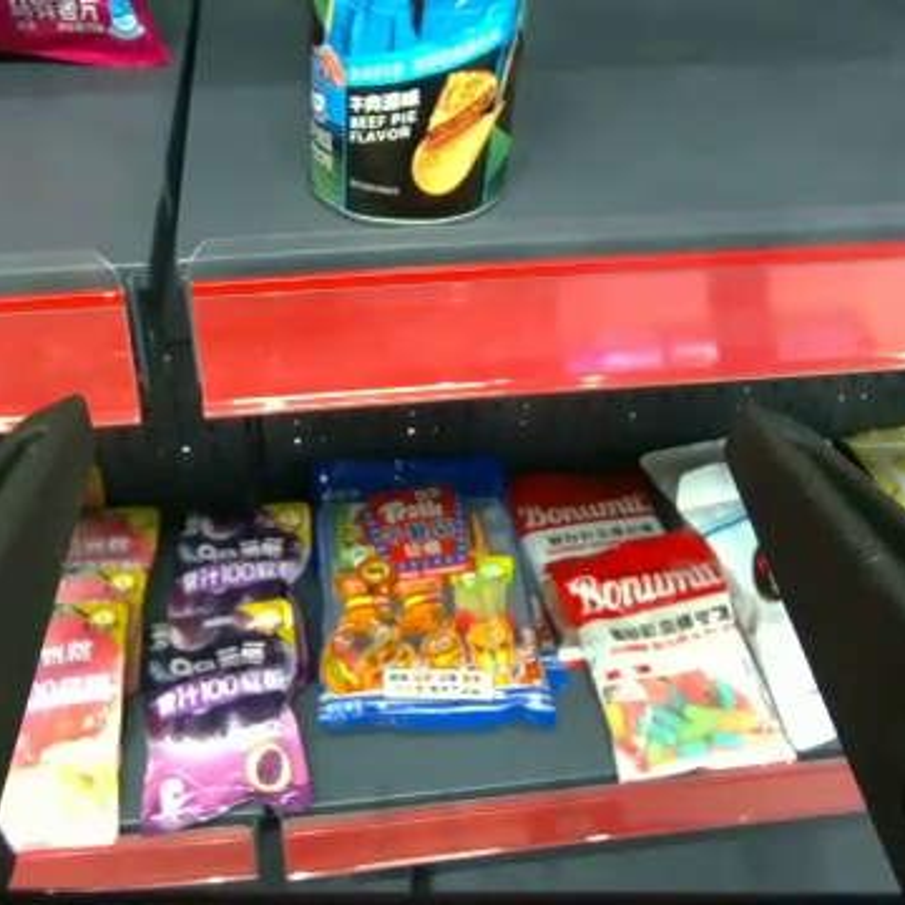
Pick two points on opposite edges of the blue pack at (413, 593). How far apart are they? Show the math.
True size ≈ 15.3 cm
Opposite edges: (325, 596), (528, 591)
Size in the image = √((528 − 325)² + (596 − 591)²) = 203 px
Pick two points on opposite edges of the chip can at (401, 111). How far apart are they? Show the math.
True size ≈ 5.8 cm
Opposite edges: (312, 111), (511, 111)
Size in the image = 511 − 312 = 199 px
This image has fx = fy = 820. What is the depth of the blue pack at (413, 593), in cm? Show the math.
Depth = focal length × true size / size in the image = 820 × 15.3 / 203 = 61.8 cm
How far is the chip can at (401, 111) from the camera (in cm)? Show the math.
Depth = focal length × true size / size in the image = 820 × 5.8 / 199 = 23.9 cm
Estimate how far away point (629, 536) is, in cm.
65.5
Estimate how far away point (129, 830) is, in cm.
52.7
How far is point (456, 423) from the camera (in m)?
0.697
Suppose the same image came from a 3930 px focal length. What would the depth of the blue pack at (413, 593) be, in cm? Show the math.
Depth = focal length × true size / size in the image = 3930 × 15.3 / 203 = 296.2 cm
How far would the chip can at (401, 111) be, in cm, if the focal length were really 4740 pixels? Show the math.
Depth = focal length × true size / size in the image = 4740 × 5.8 / 199 = 138.2 cm
